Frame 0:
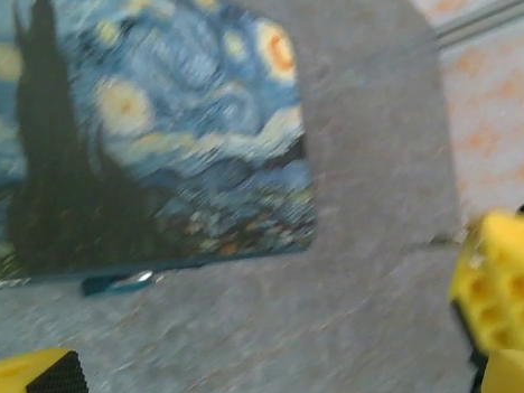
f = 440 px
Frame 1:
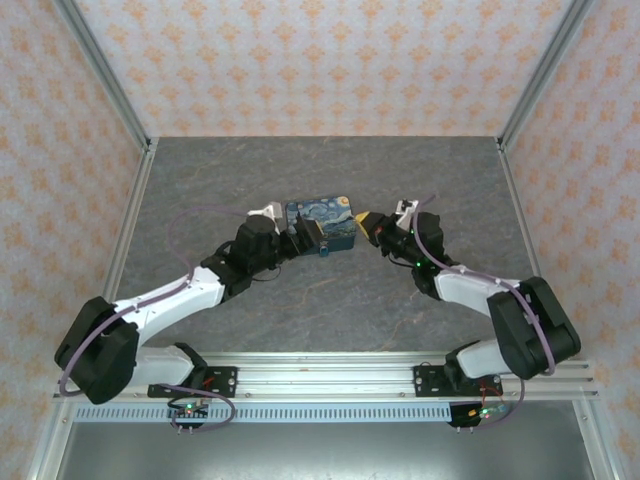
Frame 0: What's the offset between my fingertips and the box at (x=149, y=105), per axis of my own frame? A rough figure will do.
Left 5 centimeters, up 3 centimeters, forward 10 centimeters
